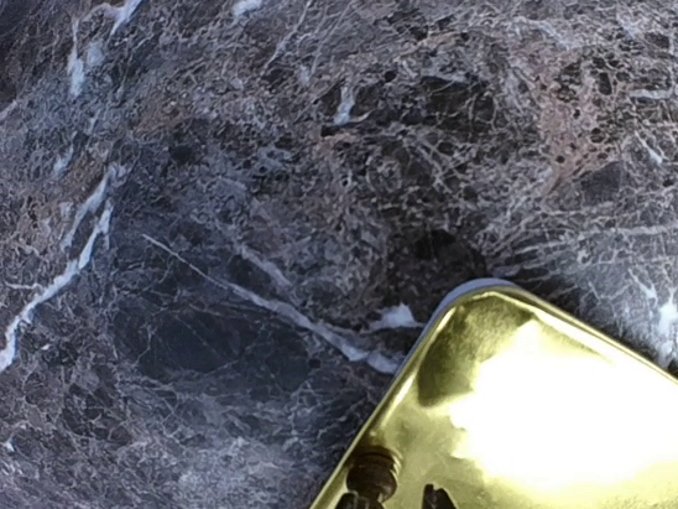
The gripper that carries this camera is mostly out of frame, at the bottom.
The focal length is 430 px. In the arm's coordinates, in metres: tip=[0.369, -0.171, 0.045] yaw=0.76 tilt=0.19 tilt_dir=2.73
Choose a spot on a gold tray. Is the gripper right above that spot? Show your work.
Gold tray: pixel (582, 463)
Spot straight below the gripper: (401, 442)
Gap right in the image ≈ 0.058 m
Gap up in the image ≈ -0.009 m
Image right, in the arm's axes = (cos(yaw), sin(yaw)) = (cos(0.76), sin(0.76)) = (0.725, 0.689)
Image up, in the arm's axes = (-sin(yaw), cos(yaw)) = (-0.689, 0.725)
Move = gap right * image right + gap up * image up = 0.058 * (0.725, 0.689) + (-0.009) * (-0.689, 0.725) = (0.048, 0.033) m
Goal = tip + move = (0.369, -0.171) + (0.048, 0.033) = (0.417, -0.138) m
Length of the move = sqrt(0.048^2 + 0.033^2) = 0.058 m
Lined up (within 0.02 m)? 0.058 >= 0.02, so no
